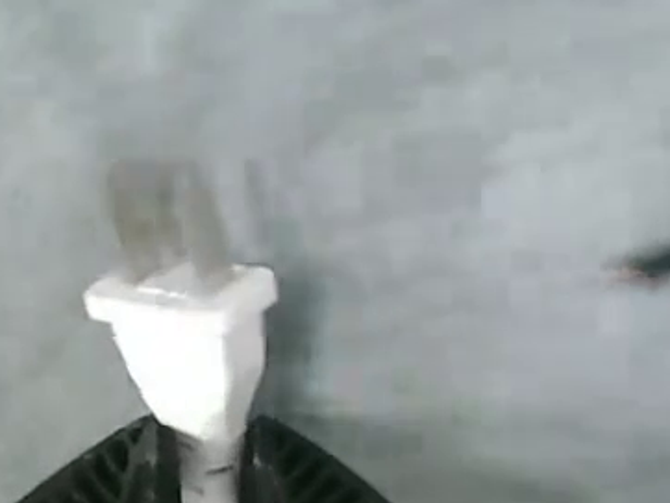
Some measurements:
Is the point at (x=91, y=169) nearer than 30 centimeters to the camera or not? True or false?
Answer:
True
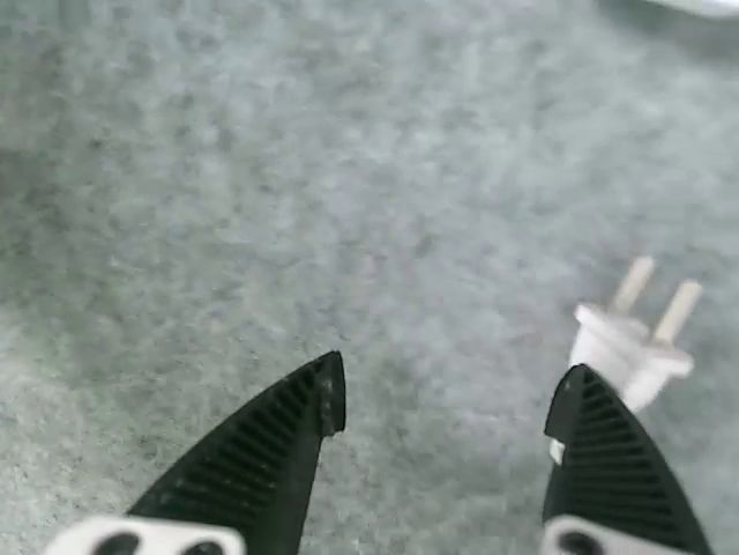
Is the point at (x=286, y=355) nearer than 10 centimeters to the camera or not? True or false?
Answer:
False
